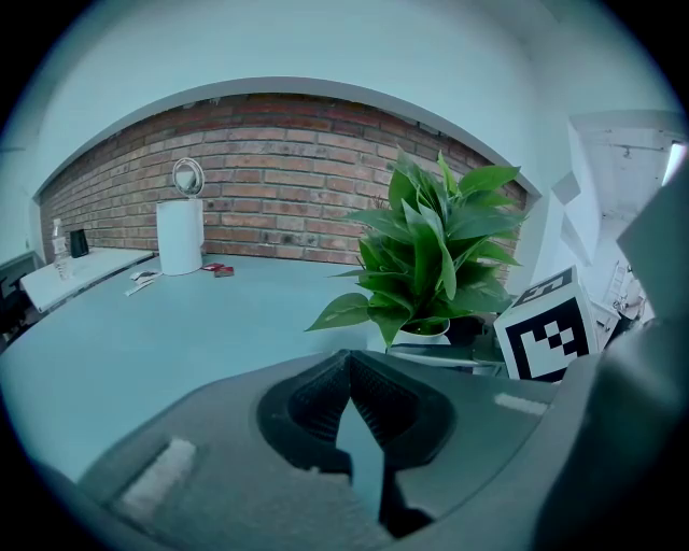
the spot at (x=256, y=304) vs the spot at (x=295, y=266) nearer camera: The spot at (x=256, y=304)
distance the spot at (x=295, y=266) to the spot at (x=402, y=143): 25.6 inches
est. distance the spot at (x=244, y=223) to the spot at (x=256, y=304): 16.1 inches
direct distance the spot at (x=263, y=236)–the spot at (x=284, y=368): 24.5 inches
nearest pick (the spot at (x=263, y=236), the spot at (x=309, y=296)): The spot at (x=309, y=296)
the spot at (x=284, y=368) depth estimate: 2.9 inches
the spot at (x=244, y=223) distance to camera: 22.0 inches
